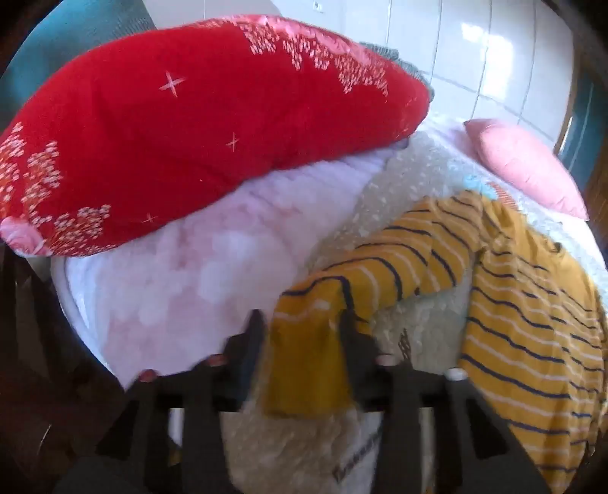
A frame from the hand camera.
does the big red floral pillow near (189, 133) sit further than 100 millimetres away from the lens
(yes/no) Yes
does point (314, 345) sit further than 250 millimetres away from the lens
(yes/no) No
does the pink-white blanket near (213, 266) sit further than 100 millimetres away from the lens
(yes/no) Yes
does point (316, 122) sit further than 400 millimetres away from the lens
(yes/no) No
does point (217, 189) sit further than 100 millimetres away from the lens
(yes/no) Yes
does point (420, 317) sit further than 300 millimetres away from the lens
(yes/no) No
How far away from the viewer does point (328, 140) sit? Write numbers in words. Three hundred millimetres
